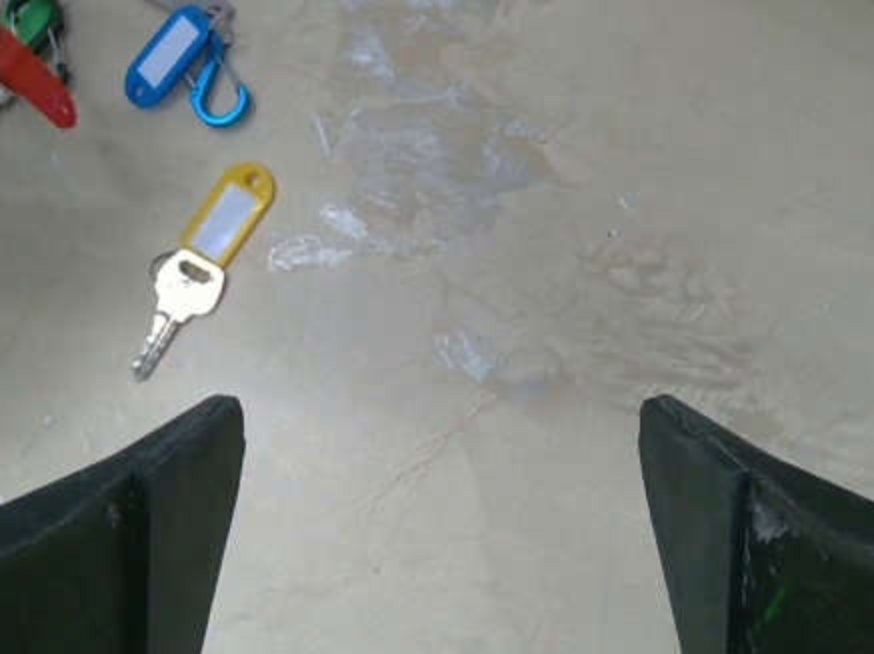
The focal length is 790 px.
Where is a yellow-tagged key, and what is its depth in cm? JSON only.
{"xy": [243, 195], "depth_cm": 31.3}
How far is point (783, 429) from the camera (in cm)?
27.7
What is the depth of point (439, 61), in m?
0.32
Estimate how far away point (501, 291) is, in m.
0.30
